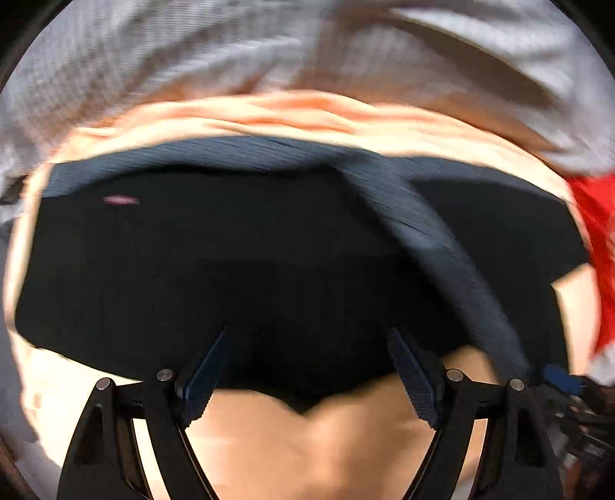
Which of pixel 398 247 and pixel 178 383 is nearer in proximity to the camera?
pixel 178 383

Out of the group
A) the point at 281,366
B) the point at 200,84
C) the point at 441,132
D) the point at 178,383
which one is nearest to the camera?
the point at 178,383

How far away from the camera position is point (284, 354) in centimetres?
15.0

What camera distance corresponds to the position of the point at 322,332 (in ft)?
0.509

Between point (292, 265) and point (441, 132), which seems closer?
point (292, 265)

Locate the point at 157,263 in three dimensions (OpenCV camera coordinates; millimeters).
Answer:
(-112, 2, 150)

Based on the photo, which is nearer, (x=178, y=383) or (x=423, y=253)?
(x=178, y=383)

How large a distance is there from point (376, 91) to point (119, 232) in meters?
0.311

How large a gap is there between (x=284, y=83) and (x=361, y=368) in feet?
0.962

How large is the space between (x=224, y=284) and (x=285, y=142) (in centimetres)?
12.0

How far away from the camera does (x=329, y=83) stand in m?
0.217

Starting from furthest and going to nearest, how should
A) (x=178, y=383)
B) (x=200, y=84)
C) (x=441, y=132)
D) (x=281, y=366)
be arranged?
1. (x=441, y=132)
2. (x=200, y=84)
3. (x=281, y=366)
4. (x=178, y=383)

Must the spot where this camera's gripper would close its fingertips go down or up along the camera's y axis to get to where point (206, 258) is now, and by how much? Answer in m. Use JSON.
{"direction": "up", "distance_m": 0.037}

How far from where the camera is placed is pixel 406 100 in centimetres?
23.4

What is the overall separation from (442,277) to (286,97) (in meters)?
0.241

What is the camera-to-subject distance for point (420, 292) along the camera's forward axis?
0.169 meters

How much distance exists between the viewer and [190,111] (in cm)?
20.5

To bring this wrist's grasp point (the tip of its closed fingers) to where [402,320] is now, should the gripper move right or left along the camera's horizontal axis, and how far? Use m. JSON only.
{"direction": "right", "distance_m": 0.070}

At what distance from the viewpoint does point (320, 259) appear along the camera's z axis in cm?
16.8

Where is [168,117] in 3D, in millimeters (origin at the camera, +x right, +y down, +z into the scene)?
(-165, -170, 206)

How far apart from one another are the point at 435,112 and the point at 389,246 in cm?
23.7

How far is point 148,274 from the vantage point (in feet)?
0.482

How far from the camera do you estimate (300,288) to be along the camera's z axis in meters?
0.160

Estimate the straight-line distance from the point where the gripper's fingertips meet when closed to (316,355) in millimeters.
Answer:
36

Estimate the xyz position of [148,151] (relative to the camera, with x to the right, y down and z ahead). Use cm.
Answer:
(-14.8, -10.2, 16.6)

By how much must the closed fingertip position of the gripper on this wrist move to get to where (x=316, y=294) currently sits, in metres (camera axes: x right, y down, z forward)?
(0.006, -0.012, 0.030)

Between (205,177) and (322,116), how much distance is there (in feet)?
0.482
